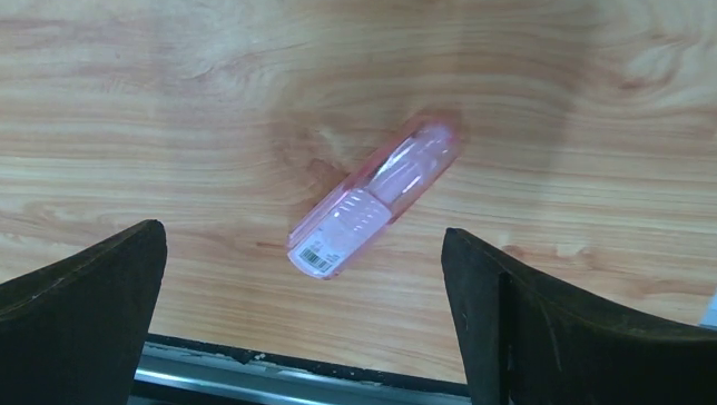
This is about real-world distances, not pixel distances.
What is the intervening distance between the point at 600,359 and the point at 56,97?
20.5 cm

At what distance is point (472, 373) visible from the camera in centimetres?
12.0

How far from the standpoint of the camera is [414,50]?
0.159 m

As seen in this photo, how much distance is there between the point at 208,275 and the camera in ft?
0.746

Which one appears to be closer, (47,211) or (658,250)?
(658,250)

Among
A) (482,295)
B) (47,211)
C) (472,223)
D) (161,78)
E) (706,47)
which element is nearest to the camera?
(482,295)

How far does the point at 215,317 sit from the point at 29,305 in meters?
0.169

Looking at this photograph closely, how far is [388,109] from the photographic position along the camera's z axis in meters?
0.172

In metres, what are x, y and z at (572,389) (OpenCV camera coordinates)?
(0.031, 0.027, 0.073)

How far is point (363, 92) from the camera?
0.556 ft

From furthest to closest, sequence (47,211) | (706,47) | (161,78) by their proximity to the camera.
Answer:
1. (47,211)
2. (161,78)
3. (706,47)

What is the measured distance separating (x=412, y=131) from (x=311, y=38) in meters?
0.048

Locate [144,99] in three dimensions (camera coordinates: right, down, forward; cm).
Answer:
(-8.5, -4.1, 18.0)

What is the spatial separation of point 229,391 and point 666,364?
0.263 metres

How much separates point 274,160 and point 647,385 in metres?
0.152

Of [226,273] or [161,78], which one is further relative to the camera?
[226,273]

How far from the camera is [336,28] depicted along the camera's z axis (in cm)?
15.8

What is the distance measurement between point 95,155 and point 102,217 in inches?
1.34

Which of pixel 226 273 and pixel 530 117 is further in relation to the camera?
pixel 226 273

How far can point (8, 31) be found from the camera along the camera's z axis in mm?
170

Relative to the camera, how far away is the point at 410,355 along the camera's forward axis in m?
0.240

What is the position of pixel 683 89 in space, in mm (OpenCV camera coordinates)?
(103, -36, 158)

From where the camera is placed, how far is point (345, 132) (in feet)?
0.586
